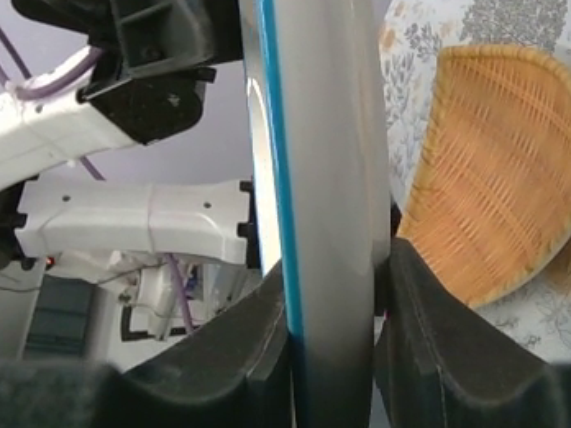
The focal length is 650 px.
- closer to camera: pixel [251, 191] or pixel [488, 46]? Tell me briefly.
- Pixel [488, 46] is closer to the camera.
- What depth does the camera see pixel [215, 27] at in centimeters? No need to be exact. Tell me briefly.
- Somewhere near 28 centimeters.
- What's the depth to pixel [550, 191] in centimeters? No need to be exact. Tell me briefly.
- Looks like 40 centimeters.
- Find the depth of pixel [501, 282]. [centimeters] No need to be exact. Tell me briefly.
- 40 centimeters or so.
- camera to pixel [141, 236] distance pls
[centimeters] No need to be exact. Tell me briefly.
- About 58 centimeters.
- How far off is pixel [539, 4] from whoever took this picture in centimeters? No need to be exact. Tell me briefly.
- I'd estimate 47 centimeters.
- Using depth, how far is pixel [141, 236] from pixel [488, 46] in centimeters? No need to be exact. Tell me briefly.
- About 33 centimeters apart.
